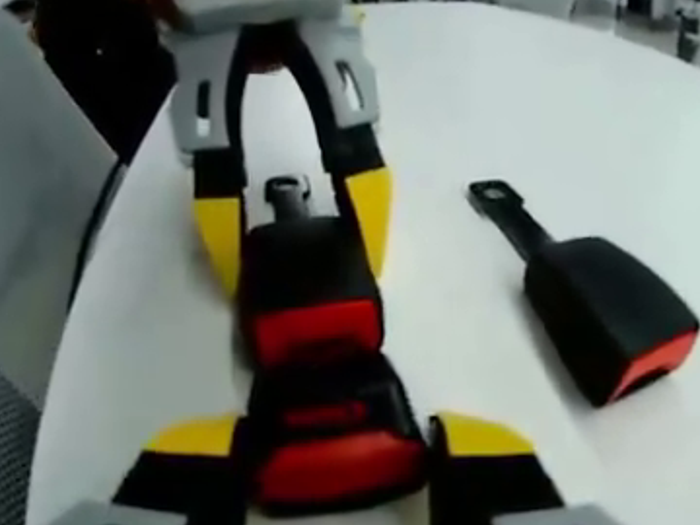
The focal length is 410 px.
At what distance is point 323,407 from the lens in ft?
0.35

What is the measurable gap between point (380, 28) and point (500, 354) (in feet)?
2.77

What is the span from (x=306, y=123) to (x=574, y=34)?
893 mm

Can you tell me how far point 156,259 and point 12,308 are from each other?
0.09 metres

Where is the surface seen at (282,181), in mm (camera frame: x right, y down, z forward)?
(-41, -49, 246)

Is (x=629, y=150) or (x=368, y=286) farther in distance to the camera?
(x=629, y=150)

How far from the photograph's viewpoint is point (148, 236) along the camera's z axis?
225 mm

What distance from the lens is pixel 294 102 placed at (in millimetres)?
400

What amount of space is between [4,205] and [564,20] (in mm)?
1539

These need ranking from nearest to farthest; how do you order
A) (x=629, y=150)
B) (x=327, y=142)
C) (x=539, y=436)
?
(x=539, y=436) < (x=327, y=142) < (x=629, y=150)

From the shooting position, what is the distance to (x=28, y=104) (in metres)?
0.21

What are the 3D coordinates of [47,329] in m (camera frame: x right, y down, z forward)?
(-0.167, 0.040, 0.182)

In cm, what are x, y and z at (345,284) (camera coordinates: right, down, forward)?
(-0.2, 0.8, 14.1)

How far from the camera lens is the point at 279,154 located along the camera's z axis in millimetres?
299

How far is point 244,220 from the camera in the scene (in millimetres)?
174

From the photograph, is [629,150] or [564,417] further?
[629,150]

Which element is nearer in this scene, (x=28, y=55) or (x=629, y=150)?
(x=28, y=55)

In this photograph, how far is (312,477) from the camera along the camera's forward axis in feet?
0.31

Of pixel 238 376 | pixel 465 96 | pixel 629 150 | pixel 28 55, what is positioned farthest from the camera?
pixel 465 96

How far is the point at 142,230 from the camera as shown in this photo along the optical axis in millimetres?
231

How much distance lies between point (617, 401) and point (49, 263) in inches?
11.71

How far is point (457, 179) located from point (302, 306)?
6.39 inches

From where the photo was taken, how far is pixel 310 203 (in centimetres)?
23.4
